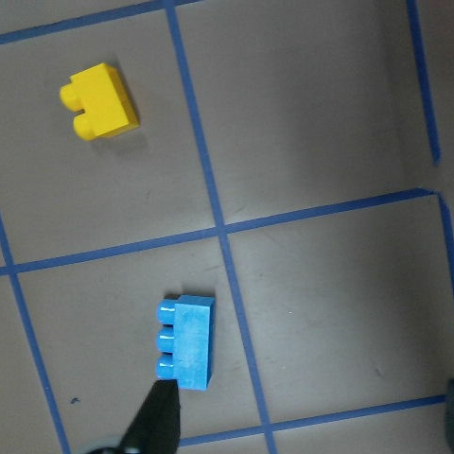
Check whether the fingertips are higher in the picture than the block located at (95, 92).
no
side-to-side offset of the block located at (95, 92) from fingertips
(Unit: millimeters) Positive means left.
197
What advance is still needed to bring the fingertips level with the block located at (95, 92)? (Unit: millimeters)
286
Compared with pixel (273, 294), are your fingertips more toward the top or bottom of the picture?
bottom
